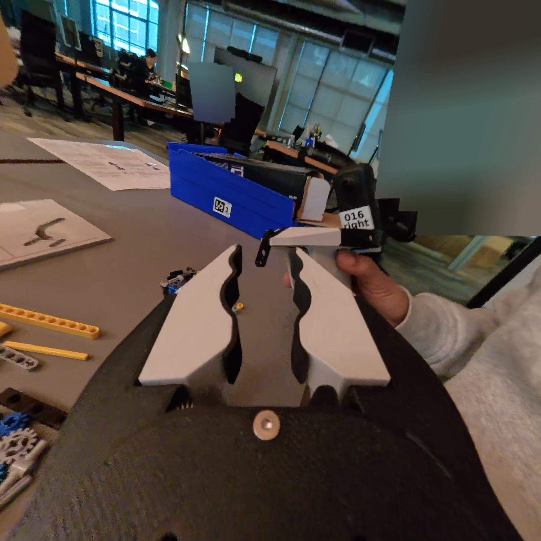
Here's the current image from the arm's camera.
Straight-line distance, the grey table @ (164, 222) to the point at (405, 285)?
268.3 centimeters.

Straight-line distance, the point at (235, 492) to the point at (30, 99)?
470.8 centimeters.

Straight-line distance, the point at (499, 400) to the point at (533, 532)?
8.9 centimeters.

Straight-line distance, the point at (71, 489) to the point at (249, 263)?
33.8 centimeters.

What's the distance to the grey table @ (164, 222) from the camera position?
39.3 centimeters.

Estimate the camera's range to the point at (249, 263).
37.7 centimeters.

